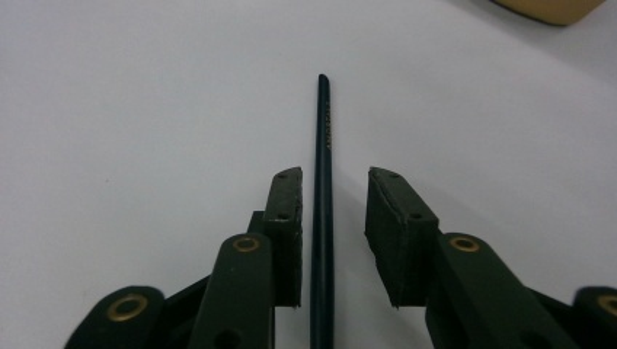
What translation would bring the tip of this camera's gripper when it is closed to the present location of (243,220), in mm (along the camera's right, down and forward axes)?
(-33, 11, 8)

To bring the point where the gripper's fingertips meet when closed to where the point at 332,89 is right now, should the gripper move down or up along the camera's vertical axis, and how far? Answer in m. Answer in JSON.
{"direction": "up", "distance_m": 0.045}

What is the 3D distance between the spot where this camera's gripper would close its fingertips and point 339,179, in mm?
14

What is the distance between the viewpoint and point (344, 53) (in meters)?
0.150

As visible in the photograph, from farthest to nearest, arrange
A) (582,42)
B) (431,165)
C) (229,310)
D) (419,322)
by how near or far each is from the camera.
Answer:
1. (582,42)
2. (431,165)
3. (419,322)
4. (229,310)

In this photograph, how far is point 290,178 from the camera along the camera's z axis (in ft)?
0.295

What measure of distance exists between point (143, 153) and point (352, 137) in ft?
0.289

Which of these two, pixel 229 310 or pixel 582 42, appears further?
pixel 582 42

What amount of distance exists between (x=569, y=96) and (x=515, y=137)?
3.5 centimetres

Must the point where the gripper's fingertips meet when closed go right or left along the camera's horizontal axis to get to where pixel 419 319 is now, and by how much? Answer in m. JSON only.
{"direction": "right", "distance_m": 0.029}

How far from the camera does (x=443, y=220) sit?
11.8cm

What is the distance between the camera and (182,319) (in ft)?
0.204

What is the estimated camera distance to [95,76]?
0.148 m

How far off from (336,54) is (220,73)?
0.055 m

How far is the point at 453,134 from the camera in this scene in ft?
0.433

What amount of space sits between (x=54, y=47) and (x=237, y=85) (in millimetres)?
97

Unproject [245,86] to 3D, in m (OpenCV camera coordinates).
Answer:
(-0.028, -0.040, 0.144)

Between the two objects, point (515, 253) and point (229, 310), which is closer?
point (229, 310)

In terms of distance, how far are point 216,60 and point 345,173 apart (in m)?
0.083

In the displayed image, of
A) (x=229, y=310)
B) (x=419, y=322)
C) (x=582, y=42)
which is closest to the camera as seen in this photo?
(x=229, y=310)

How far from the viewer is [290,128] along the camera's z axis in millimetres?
135

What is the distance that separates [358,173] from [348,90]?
40 millimetres

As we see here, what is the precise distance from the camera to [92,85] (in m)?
0.146

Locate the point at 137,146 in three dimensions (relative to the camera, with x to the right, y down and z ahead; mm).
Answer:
(-72, -12, 133)

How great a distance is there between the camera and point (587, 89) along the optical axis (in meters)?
0.139

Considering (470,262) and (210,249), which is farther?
(210,249)

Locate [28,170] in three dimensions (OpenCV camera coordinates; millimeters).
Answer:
(-116, -1, 130)
